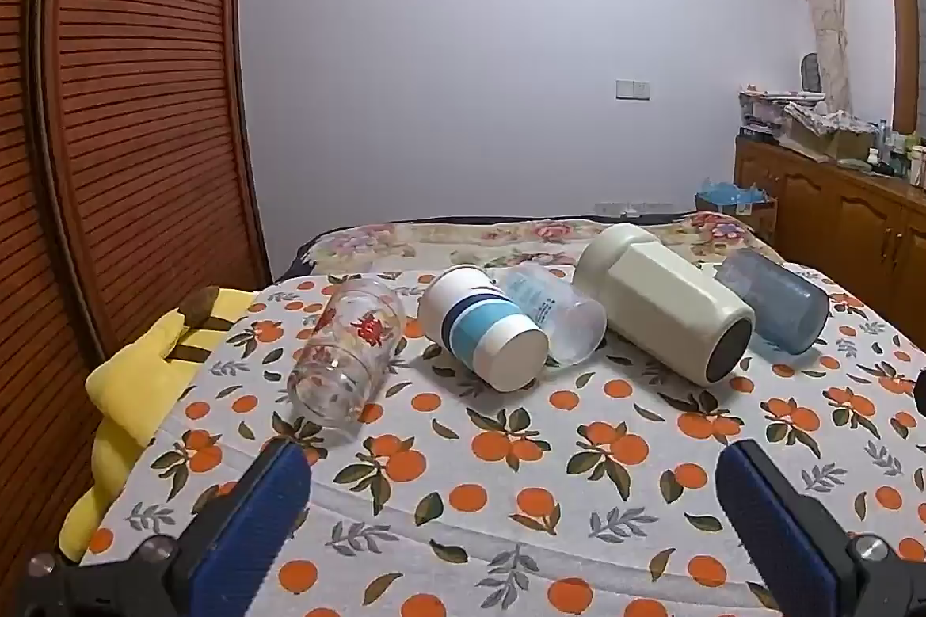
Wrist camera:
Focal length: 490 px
Q1. With left and right reversed by mistake, which of the yellow plush toy or the blue-grey translucent cup located at (781, 301) would be picked as 'the one on the left'?
A1. The blue-grey translucent cup

Q2. After a horizontal flip (left swapped with right), which half of the image would the blue-grey translucent cup located at (781, 301) be in, right or left?
A2. Left

Q3. Suppose the robot is aiming for the yellow plush toy but is positioned above the big cream cup located at (666, 301) by mistake. To fix this, should it move left or right?
A3. Left

